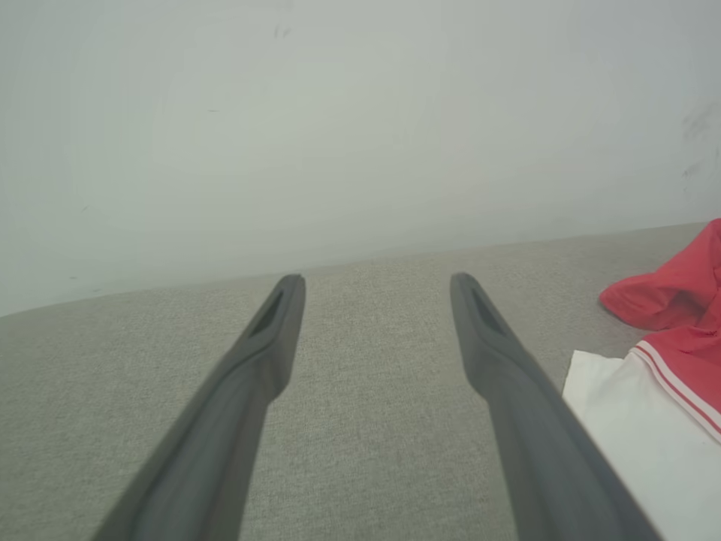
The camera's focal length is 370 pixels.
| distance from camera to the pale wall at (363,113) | 52.7 centimetres |
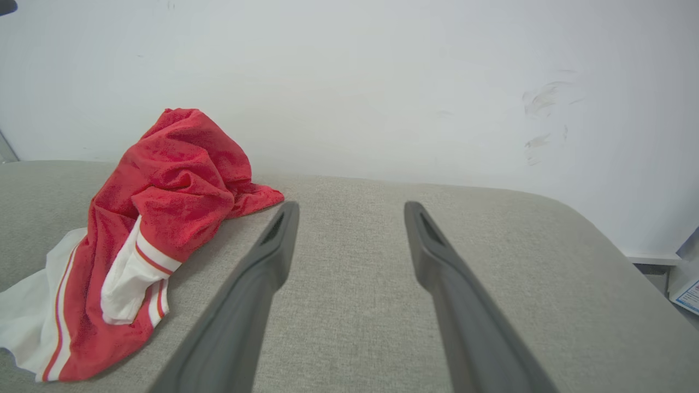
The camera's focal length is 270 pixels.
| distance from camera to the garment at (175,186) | 24.8 centimetres |
